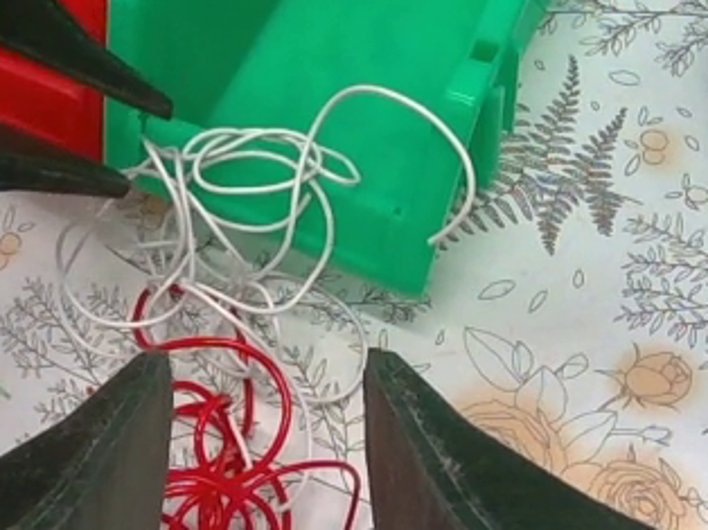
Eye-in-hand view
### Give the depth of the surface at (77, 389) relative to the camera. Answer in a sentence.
I'd estimate 30.5 cm.

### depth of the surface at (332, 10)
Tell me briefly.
Estimated at 34.8 cm.

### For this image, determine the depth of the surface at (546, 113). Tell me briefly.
Depth: 32.1 cm.

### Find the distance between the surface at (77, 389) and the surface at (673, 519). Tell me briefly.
Just about 19.5 cm.

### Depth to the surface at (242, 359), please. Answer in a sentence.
It's about 29.9 cm away.

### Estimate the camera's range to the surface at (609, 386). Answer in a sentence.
It's 28.1 cm away.

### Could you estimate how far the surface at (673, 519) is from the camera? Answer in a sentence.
Its depth is about 26.3 cm.

